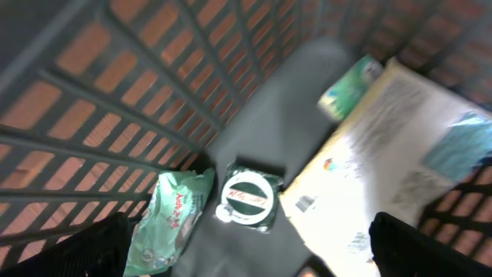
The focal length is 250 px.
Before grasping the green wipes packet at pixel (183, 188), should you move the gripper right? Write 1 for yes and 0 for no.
0
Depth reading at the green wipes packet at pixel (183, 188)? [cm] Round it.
25 cm.
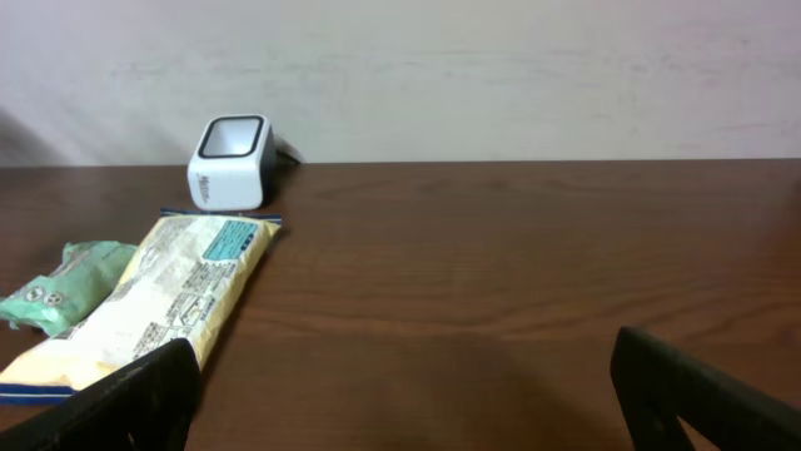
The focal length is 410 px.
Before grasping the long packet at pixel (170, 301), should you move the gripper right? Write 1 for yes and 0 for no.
0
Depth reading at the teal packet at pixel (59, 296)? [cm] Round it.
33 cm.
